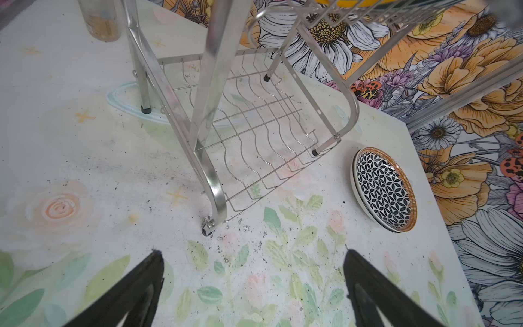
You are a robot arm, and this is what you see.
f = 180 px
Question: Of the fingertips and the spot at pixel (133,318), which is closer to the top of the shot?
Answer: the fingertips

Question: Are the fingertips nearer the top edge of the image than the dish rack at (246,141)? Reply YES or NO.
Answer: NO

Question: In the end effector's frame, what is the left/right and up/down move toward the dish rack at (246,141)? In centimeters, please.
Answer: 2.1 left / 5.8 down

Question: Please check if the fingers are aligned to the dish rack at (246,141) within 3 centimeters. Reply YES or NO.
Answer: NO

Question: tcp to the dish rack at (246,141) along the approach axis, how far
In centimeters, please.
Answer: 30.1

